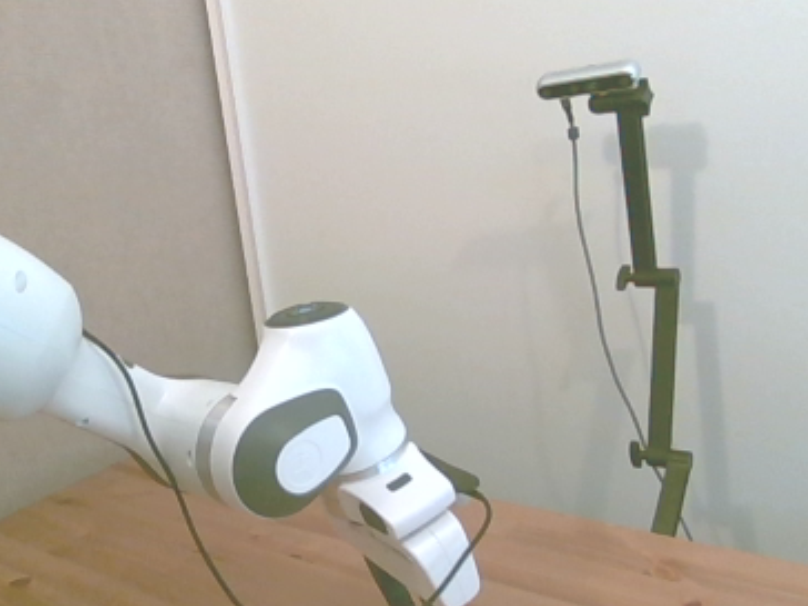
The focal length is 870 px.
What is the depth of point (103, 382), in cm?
65.5
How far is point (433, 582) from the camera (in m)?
0.67
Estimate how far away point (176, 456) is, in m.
0.67
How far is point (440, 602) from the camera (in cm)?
68.0
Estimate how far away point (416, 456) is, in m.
0.71
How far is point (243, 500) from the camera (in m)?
0.62
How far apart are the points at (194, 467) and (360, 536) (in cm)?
20.2
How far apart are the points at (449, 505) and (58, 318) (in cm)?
33.7
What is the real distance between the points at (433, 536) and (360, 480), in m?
0.07
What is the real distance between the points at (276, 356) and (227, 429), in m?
0.07
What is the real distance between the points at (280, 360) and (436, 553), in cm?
19.1
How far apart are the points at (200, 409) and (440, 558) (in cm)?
21.7
